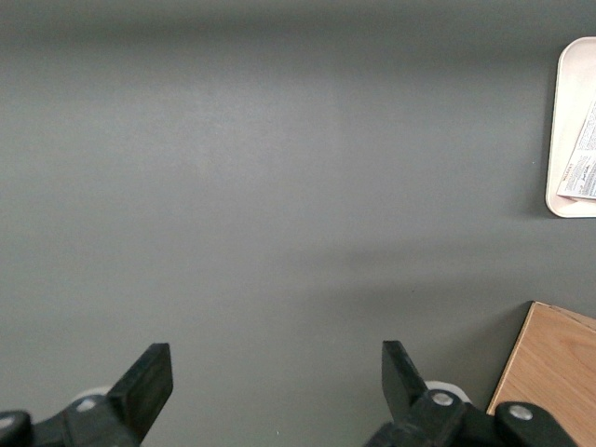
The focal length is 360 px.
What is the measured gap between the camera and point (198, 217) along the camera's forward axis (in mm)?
569

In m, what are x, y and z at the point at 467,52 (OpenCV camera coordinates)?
(0.245, -0.259, 0.528)

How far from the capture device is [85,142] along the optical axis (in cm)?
54.9

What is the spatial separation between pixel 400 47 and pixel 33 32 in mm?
534

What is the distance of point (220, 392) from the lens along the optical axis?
2.034ft

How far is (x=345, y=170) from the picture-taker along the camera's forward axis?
0.56 meters

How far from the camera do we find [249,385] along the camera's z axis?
24.33 inches

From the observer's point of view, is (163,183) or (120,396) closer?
(120,396)

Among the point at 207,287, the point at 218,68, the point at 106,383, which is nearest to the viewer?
the point at 218,68

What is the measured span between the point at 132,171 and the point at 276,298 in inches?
11.83

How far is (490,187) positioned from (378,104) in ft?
0.71

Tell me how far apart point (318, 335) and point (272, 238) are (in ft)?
0.59

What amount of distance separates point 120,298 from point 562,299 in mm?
728

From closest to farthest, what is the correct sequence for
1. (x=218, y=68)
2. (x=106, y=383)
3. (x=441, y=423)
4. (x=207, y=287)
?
(x=441, y=423), (x=218, y=68), (x=207, y=287), (x=106, y=383)

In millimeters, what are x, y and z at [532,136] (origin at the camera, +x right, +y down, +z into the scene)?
(355, -141, 549)

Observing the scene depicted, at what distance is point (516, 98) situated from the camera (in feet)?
1.77

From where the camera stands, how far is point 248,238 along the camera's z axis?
574mm

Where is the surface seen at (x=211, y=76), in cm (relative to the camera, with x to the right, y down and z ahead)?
(-13.2, -22.5, 53.5)

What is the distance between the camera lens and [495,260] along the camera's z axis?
579 millimetres

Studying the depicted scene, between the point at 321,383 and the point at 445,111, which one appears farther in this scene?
the point at 321,383

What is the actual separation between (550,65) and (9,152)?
82.5 centimetres

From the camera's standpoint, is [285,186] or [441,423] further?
[285,186]

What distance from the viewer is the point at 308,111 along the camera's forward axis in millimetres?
544
